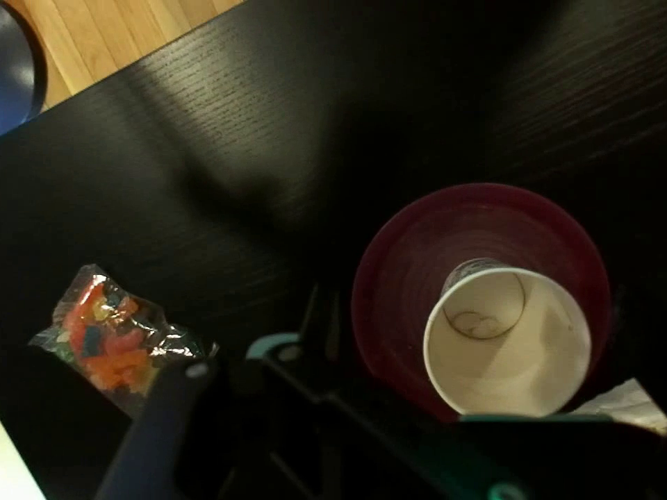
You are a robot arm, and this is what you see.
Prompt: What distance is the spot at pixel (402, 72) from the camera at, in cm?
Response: 36.4 cm

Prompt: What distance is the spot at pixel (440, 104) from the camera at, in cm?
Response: 36.2 cm

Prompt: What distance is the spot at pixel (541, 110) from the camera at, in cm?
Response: 35.0 cm

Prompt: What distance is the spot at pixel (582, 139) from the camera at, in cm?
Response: 34.8 cm

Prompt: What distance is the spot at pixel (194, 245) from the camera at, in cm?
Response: 41.0 cm

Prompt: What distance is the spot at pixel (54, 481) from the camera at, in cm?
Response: 45.9 cm

